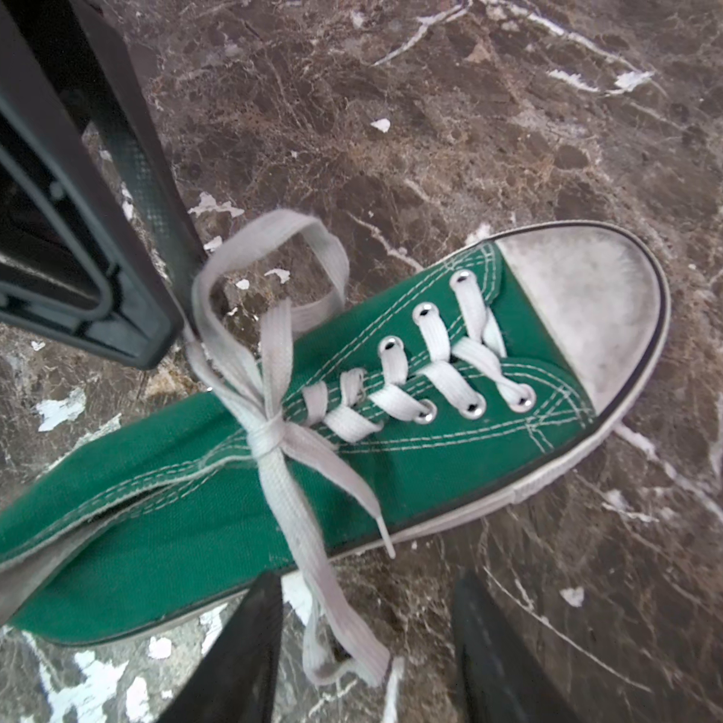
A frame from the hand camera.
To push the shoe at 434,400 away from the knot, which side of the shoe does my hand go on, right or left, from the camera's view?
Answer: left
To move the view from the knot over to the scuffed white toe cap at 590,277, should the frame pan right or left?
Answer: right
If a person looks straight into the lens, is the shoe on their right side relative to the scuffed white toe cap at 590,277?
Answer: yes
